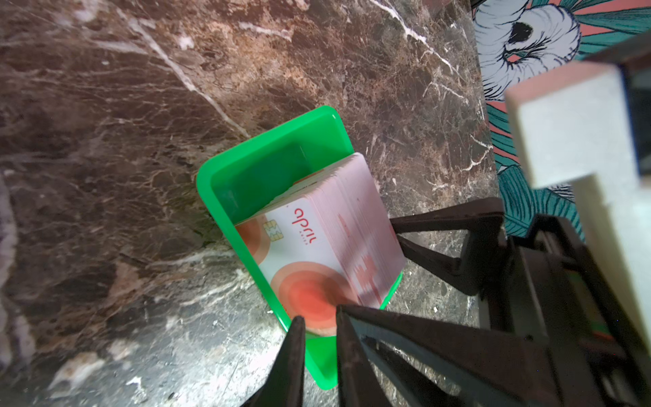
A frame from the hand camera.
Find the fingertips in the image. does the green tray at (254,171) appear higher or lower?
higher
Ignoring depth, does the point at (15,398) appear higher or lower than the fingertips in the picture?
lower
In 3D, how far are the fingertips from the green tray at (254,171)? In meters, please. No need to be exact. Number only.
0.10
